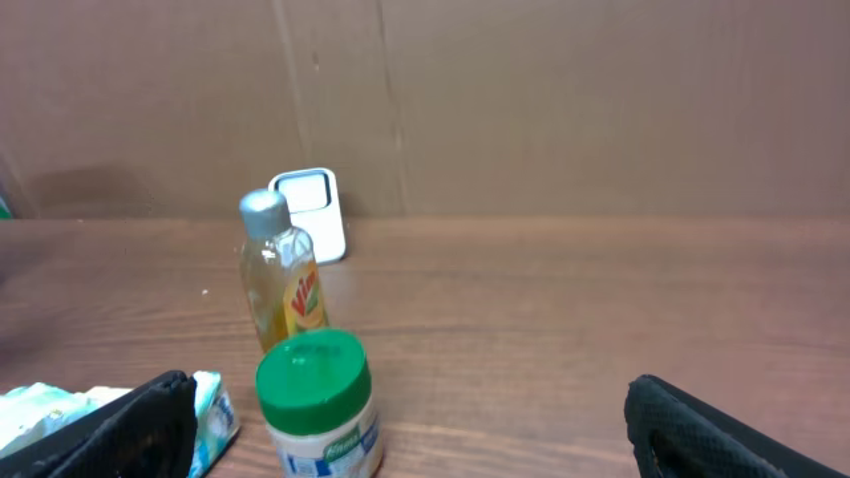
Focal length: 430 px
Prompt: Is the separation between the ribbed green screw lid and the tool tip below 10 centimetres? Write 1 for yes and 0 for no.
Response: 0

